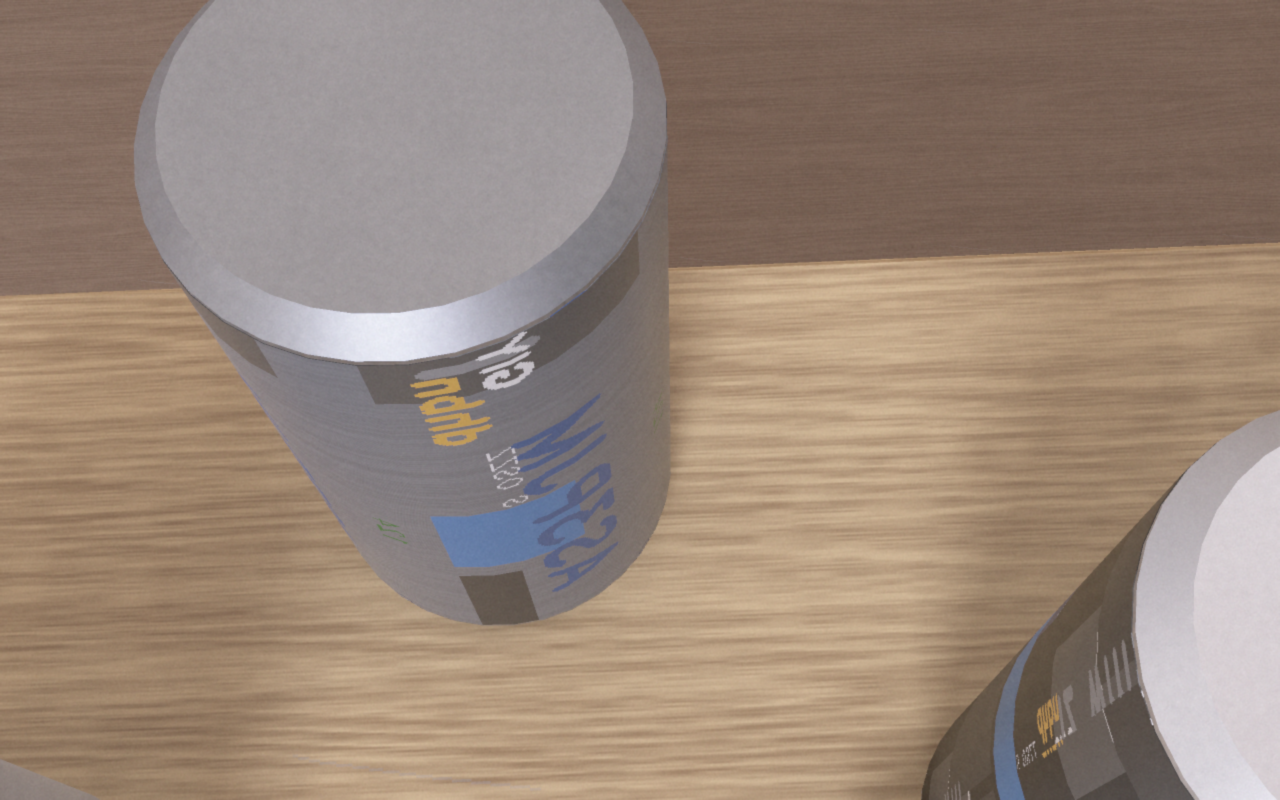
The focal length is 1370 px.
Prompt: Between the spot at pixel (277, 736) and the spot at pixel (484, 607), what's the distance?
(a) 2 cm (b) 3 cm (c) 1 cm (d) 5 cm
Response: d

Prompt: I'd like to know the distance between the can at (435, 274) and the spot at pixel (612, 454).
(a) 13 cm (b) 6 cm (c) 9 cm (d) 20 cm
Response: b

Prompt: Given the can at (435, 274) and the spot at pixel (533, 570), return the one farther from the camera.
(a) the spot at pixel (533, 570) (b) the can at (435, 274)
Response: a

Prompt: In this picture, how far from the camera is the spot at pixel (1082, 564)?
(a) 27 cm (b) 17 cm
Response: a

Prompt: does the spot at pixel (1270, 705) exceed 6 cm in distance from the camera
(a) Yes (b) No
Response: a

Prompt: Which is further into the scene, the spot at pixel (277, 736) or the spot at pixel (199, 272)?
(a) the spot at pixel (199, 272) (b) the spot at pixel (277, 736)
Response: b

